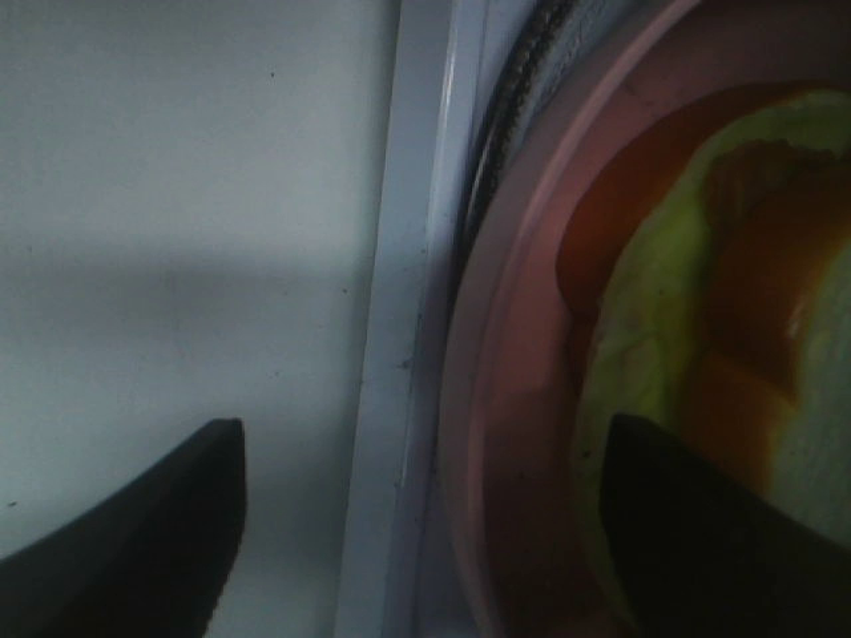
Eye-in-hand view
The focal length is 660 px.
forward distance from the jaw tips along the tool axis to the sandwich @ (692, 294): 35 millimeters
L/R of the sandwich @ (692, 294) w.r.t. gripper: Right
